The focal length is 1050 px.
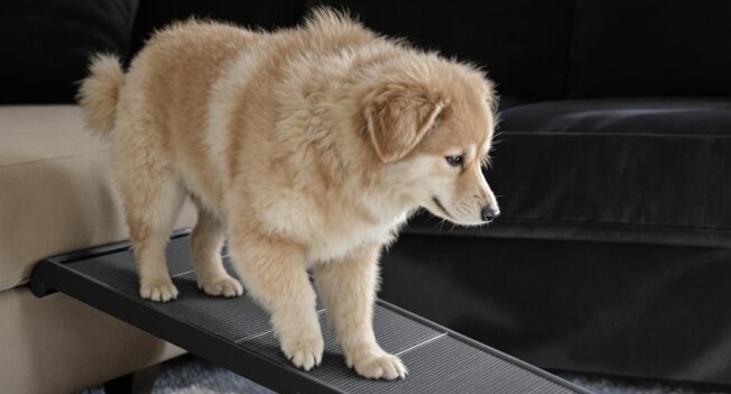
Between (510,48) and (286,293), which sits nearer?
(286,293)

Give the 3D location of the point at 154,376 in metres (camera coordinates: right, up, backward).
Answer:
(-0.47, -0.40, -2.29)

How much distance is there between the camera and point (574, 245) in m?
2.36

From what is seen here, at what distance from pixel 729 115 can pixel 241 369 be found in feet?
3.91

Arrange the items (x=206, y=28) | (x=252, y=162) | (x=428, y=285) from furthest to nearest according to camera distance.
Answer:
1. (x=428, y=285)
2. (x=206, y=28)
3. (x=252, y=162)

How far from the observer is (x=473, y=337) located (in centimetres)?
248

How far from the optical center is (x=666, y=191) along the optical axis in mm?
2228

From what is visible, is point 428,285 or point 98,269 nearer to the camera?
point 98,269

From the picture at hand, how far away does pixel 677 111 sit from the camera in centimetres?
236

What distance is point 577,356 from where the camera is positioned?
7.87 ft

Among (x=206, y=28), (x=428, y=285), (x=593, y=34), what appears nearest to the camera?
(x=206, y=28)

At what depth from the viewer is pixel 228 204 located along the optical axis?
1805 mm

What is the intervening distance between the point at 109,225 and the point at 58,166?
20cm

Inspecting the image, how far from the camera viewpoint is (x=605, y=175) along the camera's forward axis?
7.44ft

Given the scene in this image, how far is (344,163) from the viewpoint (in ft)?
5.60

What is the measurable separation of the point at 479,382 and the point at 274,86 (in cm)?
64

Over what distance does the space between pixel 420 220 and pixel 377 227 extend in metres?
0.63

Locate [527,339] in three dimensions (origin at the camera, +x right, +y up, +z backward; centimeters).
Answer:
(37, -33, -244)

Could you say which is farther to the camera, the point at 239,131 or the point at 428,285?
the point at 428,285

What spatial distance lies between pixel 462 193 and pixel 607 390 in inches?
38.0

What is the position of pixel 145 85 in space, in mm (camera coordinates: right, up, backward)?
(-425, 214, -2009)

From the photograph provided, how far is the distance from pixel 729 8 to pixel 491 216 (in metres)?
1.42

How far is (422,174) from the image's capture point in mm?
1694
